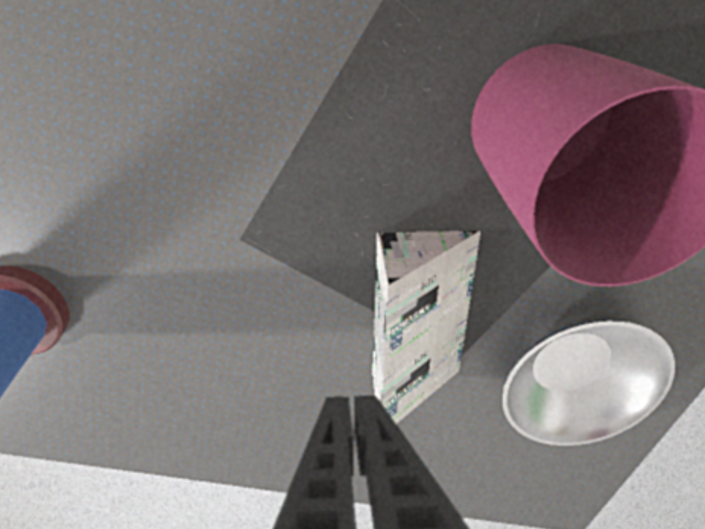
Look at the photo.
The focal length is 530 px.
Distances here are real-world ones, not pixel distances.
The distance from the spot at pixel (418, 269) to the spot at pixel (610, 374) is 27.3 cm.
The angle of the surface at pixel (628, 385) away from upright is 49 degrees.
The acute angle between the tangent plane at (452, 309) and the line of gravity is 46 degrees.
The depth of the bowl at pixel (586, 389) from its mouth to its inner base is 3.8 cm.
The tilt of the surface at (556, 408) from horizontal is 38 degrees.
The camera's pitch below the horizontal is 60 degrees.
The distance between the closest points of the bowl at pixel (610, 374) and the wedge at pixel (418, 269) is 4.9 cm.
